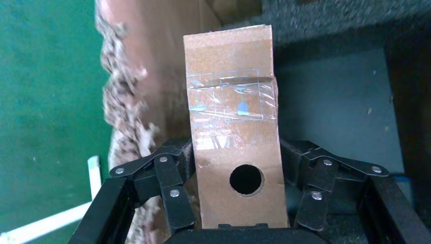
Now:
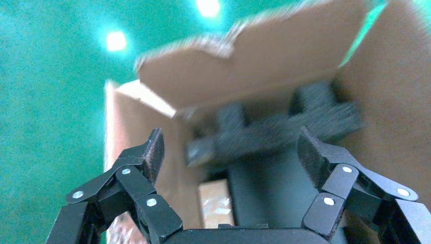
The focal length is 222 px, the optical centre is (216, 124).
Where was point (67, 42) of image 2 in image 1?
out of view
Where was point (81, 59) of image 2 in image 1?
out of view
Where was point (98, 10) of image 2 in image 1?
out of view
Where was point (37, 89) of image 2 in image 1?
out of view
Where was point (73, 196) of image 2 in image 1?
on the gripper
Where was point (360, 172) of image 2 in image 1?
on the gripper
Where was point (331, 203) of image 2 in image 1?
on the gripper
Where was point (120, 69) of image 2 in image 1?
out of view
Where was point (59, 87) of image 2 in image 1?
out of view
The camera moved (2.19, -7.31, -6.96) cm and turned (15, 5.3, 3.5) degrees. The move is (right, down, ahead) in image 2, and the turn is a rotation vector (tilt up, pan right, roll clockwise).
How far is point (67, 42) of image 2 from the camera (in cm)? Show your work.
Same point in image 1: out of view, so can't triangulate
Estimated depth ≈ 51.4 cm
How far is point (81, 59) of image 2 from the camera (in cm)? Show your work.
Same point in image 1: out of view, so can't triangulate
Estimated depth ≈ 49.8 cm
